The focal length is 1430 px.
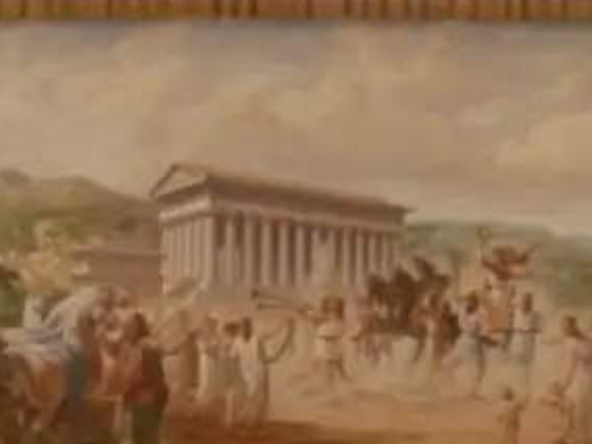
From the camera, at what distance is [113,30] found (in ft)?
59.6

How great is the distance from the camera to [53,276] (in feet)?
58.7

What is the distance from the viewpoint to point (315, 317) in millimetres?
17796

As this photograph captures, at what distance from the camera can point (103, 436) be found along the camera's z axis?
17.8m

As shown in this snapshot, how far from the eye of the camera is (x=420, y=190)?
58.6 ft

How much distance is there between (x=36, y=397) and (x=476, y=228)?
19.2 feet

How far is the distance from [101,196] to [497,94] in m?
5.12

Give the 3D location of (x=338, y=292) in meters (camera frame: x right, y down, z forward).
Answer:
(0.54, 0.89, 17.84)

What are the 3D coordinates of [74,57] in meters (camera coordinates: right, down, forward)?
(-2.77, -2.06, 18.12)

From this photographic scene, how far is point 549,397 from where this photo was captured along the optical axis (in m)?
17.6

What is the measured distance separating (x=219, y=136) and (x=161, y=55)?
1.27 metres

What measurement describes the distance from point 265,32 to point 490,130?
3091 mm

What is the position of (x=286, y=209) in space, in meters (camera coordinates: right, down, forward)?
(-0.11, -0.15, 17.86)

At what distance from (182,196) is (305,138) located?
1.70m

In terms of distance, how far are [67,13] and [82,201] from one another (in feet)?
7.53

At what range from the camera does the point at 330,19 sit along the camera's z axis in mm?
17956

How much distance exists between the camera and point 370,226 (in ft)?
58.4

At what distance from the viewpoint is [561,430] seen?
17.6 m
